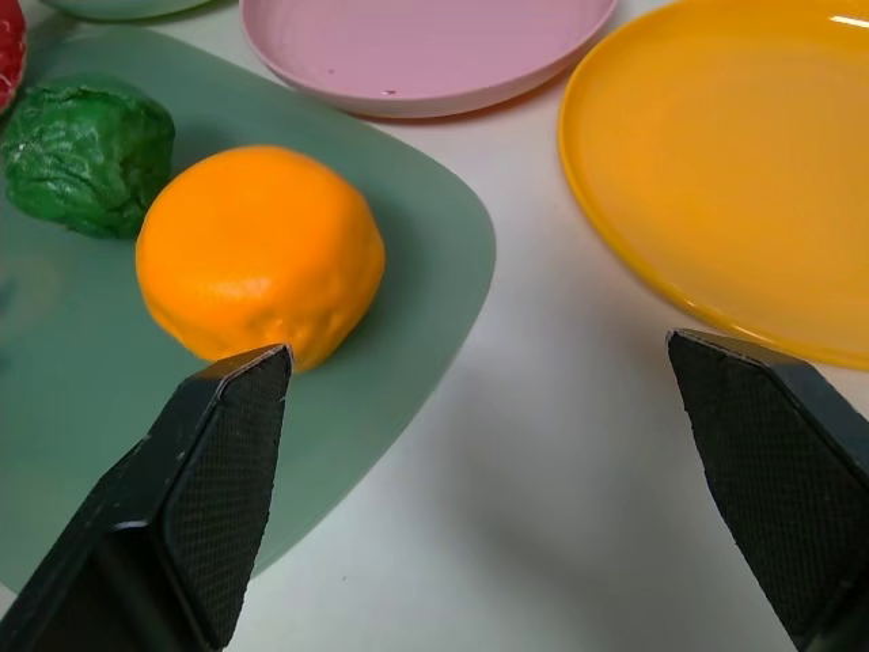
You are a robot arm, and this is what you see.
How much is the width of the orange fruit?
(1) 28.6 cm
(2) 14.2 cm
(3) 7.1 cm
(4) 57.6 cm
3
